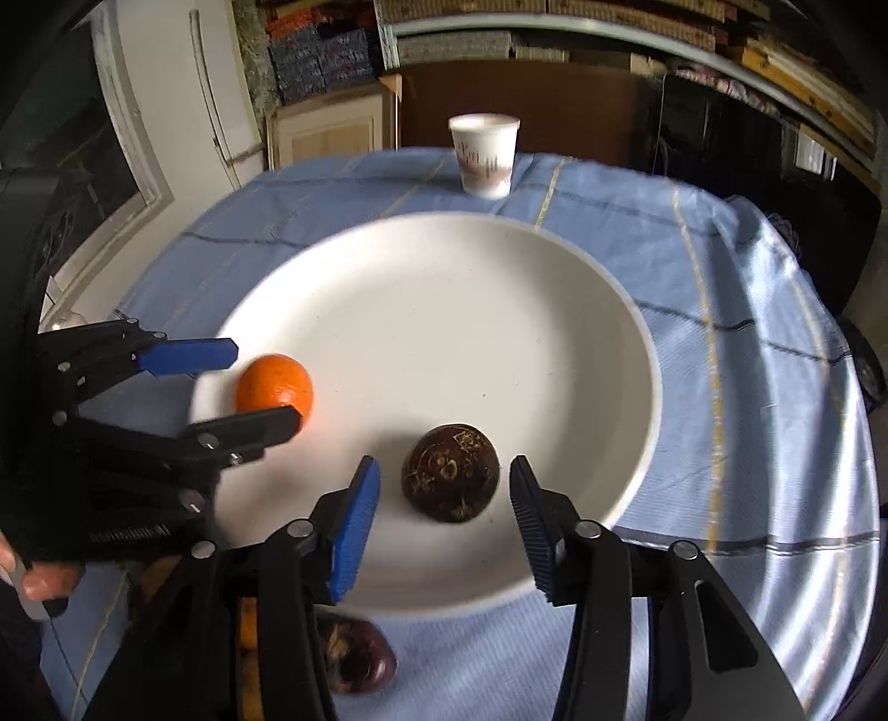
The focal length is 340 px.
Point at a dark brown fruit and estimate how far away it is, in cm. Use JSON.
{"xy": [451, 471], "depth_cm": 13.1}
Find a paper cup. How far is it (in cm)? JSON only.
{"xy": [485, 138], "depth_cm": 27.2}
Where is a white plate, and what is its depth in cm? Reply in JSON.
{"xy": [423, 321], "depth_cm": 21.8}
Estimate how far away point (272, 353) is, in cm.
20.8
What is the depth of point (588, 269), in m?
0.192
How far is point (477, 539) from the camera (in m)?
0.133
